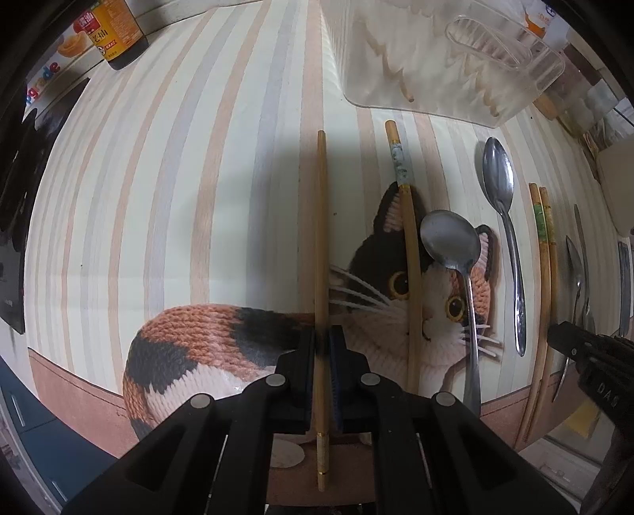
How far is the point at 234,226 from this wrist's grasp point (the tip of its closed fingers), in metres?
0.076

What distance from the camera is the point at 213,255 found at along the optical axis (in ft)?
0.426

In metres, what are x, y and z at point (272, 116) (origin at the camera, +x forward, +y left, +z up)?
(0.140, 0.031, 0.104)

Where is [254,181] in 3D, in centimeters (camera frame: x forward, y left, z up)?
(13.5, 3.8, 5.2)

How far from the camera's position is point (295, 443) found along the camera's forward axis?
119mm

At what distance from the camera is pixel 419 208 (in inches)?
5.34

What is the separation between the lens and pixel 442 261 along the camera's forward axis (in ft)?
0.410

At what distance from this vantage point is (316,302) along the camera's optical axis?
0.420ft

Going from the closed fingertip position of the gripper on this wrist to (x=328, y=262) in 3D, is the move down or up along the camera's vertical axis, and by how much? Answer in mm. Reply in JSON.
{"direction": "up", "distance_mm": 38}

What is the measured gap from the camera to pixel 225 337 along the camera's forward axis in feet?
0.410

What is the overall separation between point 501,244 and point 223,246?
0.184 m

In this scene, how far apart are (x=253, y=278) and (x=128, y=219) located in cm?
10.8

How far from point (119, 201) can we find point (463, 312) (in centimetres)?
25.3

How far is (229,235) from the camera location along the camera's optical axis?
0.131 metres

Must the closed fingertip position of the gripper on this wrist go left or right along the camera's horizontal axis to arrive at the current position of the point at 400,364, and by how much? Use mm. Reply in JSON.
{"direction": "right", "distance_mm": 47}

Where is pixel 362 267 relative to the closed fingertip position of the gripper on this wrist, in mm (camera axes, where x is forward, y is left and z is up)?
(1, -25, 35)

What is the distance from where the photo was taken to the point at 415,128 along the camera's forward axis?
142mm

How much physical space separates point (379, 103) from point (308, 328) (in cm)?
15.5

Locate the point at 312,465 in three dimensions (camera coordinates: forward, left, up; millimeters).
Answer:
(118, 4, -126)

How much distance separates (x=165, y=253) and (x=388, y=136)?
0.532ft

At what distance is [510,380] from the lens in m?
0.125

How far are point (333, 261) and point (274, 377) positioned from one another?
0.073 metres
